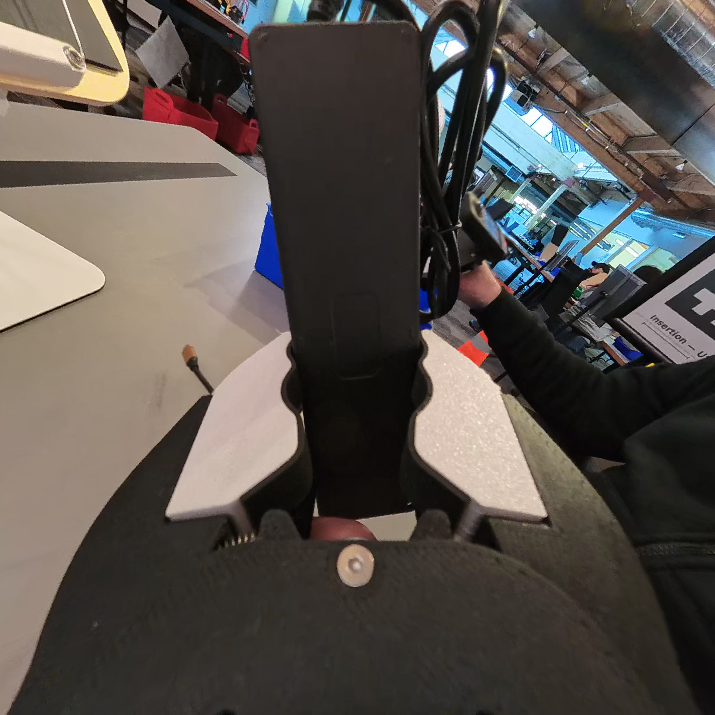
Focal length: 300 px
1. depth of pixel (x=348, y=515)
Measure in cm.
~12.8 cm.
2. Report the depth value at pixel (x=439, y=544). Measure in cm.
~5.2 cm.
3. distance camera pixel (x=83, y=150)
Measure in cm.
~44.5 cm.
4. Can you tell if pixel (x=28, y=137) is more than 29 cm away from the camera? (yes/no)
Yes.
